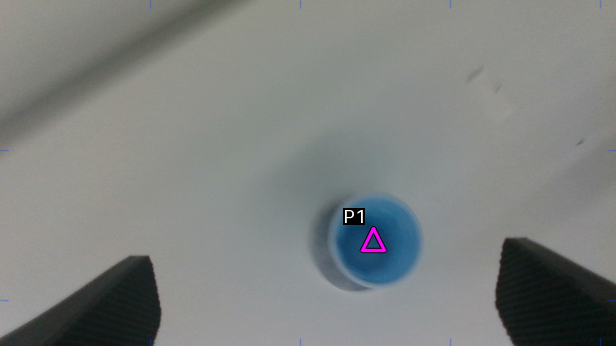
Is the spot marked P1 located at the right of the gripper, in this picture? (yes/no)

Yes

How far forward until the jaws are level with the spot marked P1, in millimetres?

248 millimeters

